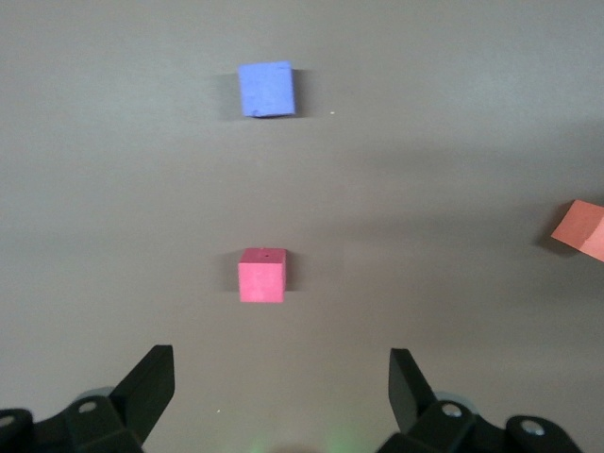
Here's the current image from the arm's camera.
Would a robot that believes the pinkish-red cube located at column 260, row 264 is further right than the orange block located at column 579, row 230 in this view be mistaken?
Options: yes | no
yes
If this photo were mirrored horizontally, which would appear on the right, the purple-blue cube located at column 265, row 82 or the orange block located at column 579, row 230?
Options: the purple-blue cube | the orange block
the purple-blue cube
